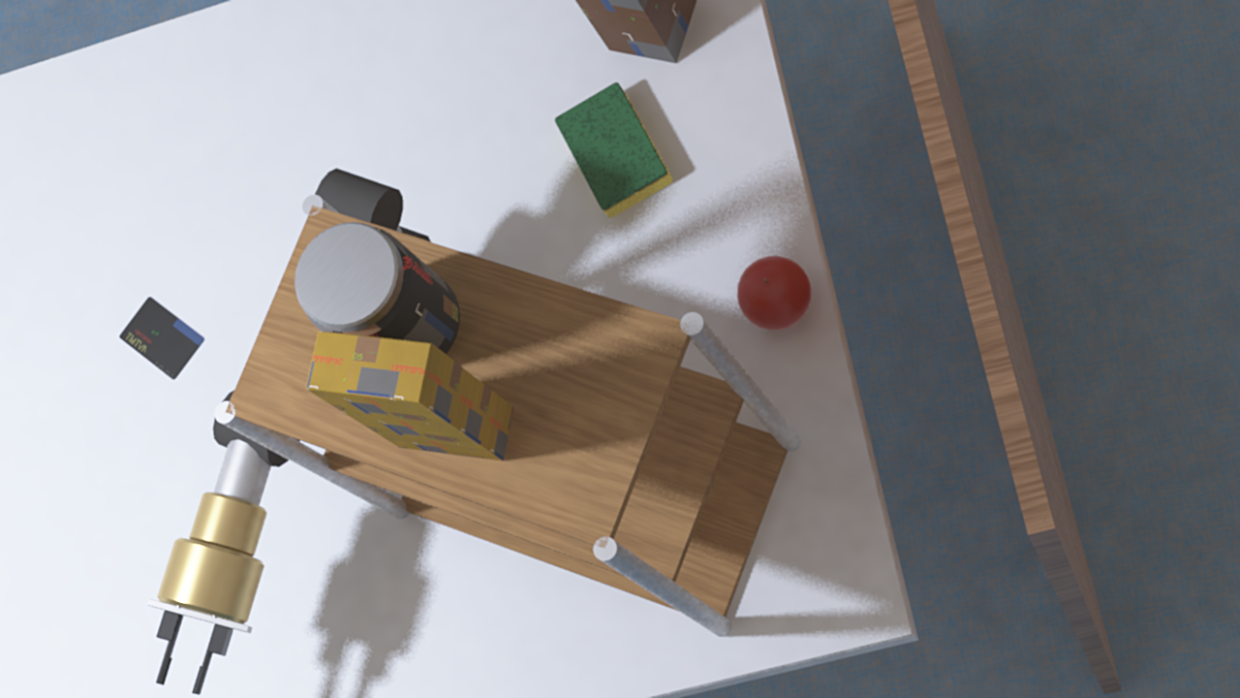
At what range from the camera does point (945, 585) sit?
2.502m

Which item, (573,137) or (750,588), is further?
(573,137)

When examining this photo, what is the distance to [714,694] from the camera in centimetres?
254.1

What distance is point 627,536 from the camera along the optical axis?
177.9 cm

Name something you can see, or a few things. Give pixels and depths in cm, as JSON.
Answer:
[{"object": "sponge", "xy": [613, 150], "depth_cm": 207.2}, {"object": "jar", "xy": [374, 288], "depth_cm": 154.5}]

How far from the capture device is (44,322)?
2232mm

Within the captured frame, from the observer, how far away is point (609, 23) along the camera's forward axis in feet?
6.756

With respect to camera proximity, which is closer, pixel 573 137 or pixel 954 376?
pixel 573 137

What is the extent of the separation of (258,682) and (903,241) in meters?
1.024

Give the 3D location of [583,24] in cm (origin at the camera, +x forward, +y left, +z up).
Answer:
(215.3, 3.7, 33.1)

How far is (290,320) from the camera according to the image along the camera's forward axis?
1.707 metres

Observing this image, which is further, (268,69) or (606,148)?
(268,69)

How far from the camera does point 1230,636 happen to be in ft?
7.865

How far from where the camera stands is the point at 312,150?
220.0 cm

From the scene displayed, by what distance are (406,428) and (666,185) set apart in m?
0.594

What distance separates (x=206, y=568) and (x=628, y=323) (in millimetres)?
494

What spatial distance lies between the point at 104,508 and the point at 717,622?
673 millimetres

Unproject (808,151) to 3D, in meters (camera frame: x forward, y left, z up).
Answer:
(2.702, -0.242, 0.253)
